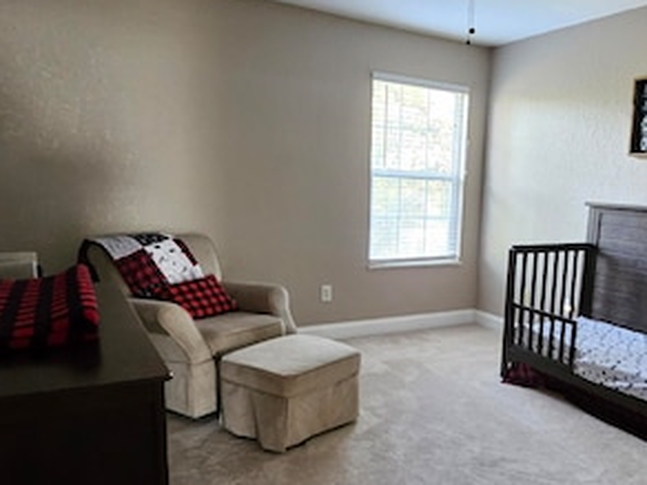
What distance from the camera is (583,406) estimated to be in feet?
9.82

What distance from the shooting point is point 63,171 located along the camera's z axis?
3637 millimetres

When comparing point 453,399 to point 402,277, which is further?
point 402,277

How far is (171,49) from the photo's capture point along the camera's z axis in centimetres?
383

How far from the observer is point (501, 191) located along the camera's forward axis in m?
4.67

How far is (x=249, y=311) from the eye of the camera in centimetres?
349

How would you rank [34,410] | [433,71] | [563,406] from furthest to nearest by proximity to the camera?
[433,71], [563,406], [34,410]

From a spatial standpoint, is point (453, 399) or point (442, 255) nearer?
point (453, 399)

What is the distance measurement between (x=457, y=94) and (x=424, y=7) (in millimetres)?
1061

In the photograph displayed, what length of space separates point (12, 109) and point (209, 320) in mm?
1568

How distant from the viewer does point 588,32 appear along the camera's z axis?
3.84m

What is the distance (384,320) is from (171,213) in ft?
6.04

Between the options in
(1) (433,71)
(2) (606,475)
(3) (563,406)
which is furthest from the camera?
(1) (433,71)

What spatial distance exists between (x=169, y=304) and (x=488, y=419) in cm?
176

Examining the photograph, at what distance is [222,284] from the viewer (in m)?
3.56

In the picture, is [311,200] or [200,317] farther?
[311,200]

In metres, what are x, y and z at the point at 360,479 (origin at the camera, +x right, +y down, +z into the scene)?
(0.17, 1.03, 2.34)

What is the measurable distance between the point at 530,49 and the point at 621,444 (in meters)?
3.13

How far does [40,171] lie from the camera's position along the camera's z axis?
141 inches

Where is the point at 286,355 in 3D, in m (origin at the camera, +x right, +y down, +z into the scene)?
(-0.15, 0.56, 2.75)

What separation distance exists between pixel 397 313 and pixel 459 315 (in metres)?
0.65

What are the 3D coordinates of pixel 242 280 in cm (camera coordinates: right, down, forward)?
(-53, 30, 419)

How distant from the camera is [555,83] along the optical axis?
13.5 feet
